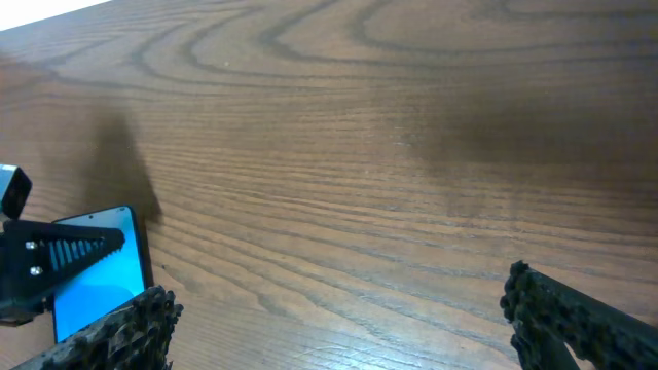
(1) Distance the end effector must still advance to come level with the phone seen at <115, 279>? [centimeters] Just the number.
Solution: 17.3
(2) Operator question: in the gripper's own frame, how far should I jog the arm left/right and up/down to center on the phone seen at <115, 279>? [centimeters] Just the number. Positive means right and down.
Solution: (-20.0, 14.1)
